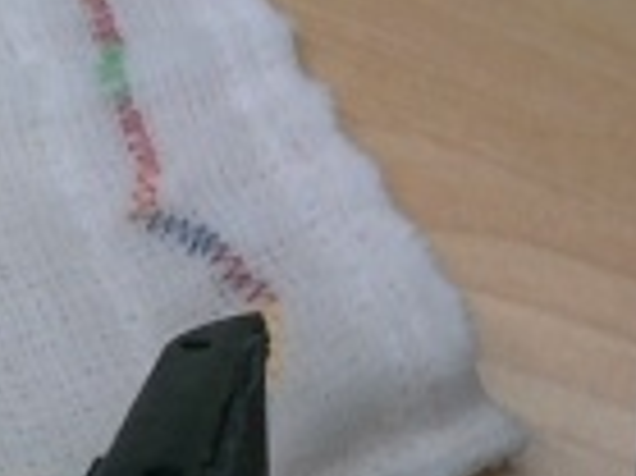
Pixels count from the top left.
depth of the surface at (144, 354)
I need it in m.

0.141 m

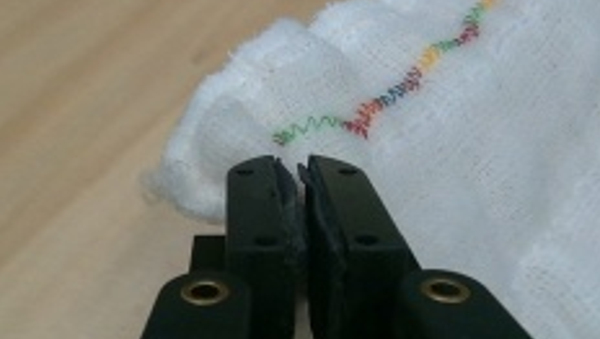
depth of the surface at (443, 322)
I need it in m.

0.068 m

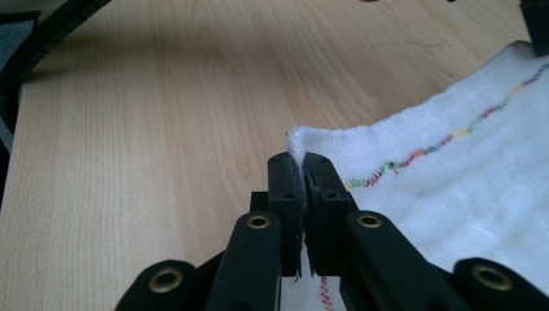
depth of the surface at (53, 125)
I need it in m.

0.171 m

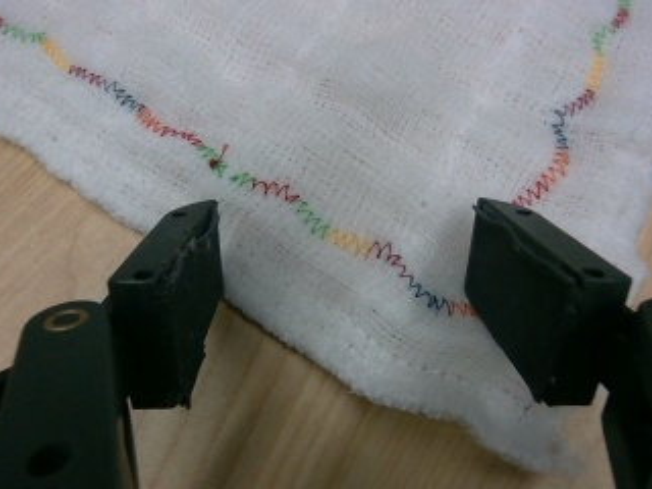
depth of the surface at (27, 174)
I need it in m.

0.115 m

